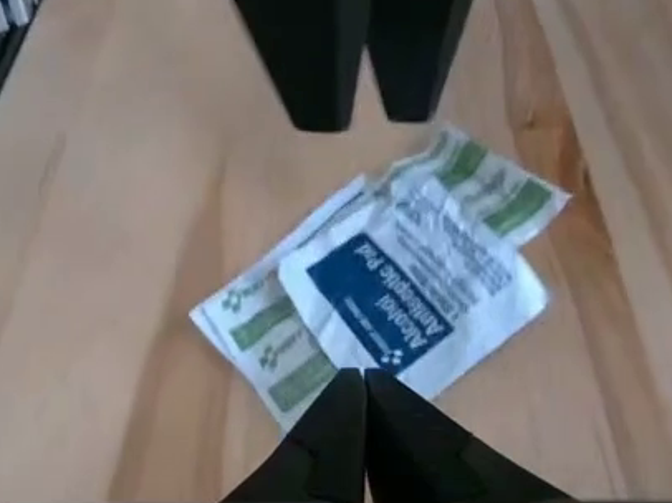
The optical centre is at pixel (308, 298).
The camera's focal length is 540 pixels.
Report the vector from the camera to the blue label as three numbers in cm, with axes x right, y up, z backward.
(1.8, -0.6, -12.5)

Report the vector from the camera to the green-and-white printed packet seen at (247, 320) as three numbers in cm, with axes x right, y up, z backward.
(-1.8, -0.7, -13.7)

